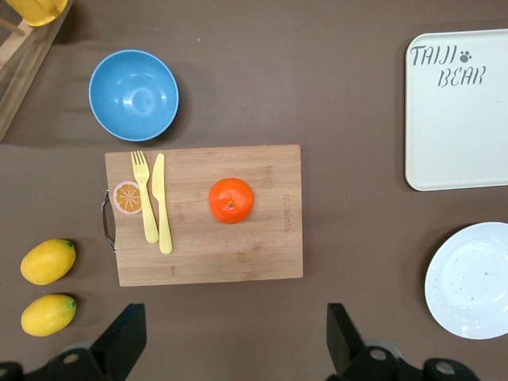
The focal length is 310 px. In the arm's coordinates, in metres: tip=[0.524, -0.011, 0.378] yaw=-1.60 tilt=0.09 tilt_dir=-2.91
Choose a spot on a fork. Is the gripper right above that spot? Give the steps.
Fork: pixel (141, 172)
Spot straight below the gripper: (245, 198)
Error right in the picture ≈ -0.174 m
Error up in the picture ≈ 0.040 m
Picture right, in the arm's axes = (cos(yaw), sin(yaw)) = (cos(-1.60), sin(-1.60)) = (-0.029, -1.000)
Picture up, in the arm's axes = (-sin(yaw), cos(yaw)) = (1.000, -0.029)
Move = error right · picture right + error up · picture up = -0.174 · (-0.029, -1.000) + 0.040 · (1.000, -0.029) = (0.045, 0.173) m
Goal = tip + move = (0.524, -0.011) + (0.045, 0.173) = (0.569, 0.162) m
Distance to move = √(0.045² + 0.173²) = 0.179 m
Lined up (within 0.02 m)? 0.179 ≥ 0.02, so no
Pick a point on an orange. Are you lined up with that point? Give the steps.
Orange: pixel (232, 196)
Spot straight below the gripper: (245, 198)
Error right in the picture ≈ -0.021 m
Error up in the picture ≈ 0.004 m
Picture right, in the arm's axes = (cos(yaw), sin(yaw)) = (cos(-1.60), sin(-1.60)) = (-0.029, -1.000)
Picture up, in the arm's axes = (-sin(yaw), cos(yaw)) = (1.000, -0.029)
Move = error right · picture right + error up · picture up = -0.021 · (-0.029, -1.000) + 0.004 · (1.000, -0.029) = (0.005, 0.021) m
Goal = tip + move = (0.524, -0.011) + (0.005, 0.021) = (0.529, 0.010) m
Distance to move = √(0.005² + 0.021²) = 0.022 m
Lined up (within 0.02 m)? 0.022 ≥ 0.02, so no
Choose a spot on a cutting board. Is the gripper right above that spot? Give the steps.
Cutting board: pixel (259, 248)
Spot straight below the gripper: (245, 198)
Error right in the picture ≈ 0.022 m
Error up in the picture ≈ -0.098 m
Picture right, in the arm's axes = (cos(yaw), sin(yaw)) = (cos(-1.60), sin(-1.60)) = (-0.029, -1.000)
Picture up, in the arm's axes = (-sin(yaw), cos(yaw)) = (1.000, -0.029)
Move = error right · picture right + error up · picture up = 0.022 · (-0.029, -1.000) + (-0.098) · (1.000, -0.029) = (-0.099, -0.019) m
Goal = tip + move = (0.524, -0.011) + (-0.099, -0.019) = (0.425, -0.030) m
Distance to move = √((-0.099)² + (-0.019)²) = 0.101 m
Lined up (within 0.02 m)? 0.101 ≥ 0.02, so no
